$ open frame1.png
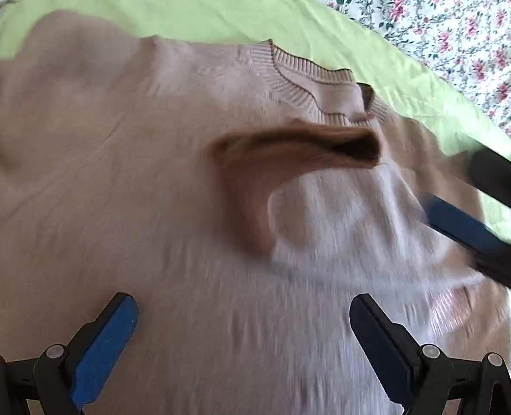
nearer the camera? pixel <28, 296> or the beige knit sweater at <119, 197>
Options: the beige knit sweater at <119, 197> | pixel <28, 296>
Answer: pixel <28, 296>
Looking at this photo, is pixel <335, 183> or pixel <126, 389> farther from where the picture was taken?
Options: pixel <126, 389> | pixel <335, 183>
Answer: pixel <335, 183>
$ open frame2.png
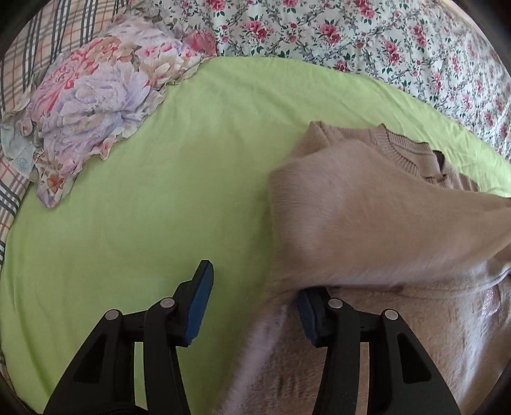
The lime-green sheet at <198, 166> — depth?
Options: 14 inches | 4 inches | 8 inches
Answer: 8 inches
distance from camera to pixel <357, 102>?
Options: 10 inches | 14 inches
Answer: 10 inches
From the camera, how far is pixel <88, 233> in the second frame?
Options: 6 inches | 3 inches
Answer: 6 inches
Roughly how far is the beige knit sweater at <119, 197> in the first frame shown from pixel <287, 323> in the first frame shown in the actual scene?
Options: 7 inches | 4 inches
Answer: 4 inches
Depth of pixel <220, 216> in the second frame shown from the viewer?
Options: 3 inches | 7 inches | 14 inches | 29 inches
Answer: 7 inches
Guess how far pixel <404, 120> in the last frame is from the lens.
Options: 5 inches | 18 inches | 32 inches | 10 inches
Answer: 10 inches
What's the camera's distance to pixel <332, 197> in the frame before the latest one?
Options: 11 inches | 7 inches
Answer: 7 inches
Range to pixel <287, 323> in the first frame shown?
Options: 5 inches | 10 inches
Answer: 5 inches
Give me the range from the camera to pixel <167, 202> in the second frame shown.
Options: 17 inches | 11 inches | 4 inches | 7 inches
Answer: 7 inches
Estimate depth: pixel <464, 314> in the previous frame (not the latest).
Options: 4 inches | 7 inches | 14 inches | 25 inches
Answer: 7 inches
